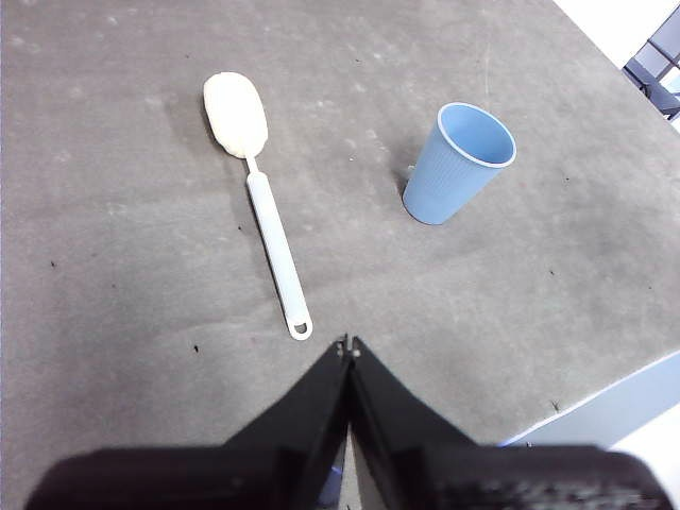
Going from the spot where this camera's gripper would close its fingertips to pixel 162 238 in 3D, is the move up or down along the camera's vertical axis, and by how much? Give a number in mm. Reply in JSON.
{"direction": "up", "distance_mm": 41}

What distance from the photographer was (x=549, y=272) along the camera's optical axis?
542 mm

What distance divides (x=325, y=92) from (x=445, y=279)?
0.899 ft

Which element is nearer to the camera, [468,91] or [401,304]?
[401,304]

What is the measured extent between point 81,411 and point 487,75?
0.69 metres

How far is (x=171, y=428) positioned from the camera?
32.5 cm

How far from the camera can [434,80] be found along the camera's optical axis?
0.68m

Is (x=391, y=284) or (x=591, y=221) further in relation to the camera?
(x=591, y=221)

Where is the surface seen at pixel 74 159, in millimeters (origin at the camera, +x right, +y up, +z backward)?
(-234, 82, -415)

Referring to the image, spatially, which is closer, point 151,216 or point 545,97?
point 151,216

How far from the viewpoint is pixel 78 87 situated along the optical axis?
460mm

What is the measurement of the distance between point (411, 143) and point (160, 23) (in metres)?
0.32

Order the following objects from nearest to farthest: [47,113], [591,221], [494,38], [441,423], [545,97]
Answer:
[441,423], [47,113], [591,221], [545,97], [494,38]

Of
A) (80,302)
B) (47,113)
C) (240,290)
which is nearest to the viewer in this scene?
(80,302)

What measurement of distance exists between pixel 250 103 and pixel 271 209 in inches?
4.26

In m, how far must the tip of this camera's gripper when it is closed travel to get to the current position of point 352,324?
0.29

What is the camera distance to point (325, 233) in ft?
1.52

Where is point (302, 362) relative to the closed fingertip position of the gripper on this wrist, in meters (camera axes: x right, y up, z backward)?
(-0.036, -0.058, -0.250)

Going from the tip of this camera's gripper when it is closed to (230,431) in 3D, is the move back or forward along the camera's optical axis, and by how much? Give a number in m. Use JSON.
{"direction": "forward", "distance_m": 0.204}

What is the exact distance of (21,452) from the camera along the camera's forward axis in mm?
290

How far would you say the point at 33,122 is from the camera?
422 millimetres

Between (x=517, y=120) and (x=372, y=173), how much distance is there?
0.29 meters

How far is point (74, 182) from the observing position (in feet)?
1.32

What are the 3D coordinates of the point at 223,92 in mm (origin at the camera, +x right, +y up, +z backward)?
(-116, 152, -450)

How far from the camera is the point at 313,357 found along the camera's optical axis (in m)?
0.39

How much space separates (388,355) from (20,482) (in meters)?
0.27

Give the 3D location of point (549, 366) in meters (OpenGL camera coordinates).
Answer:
(0.195, -0.106, -0.468)
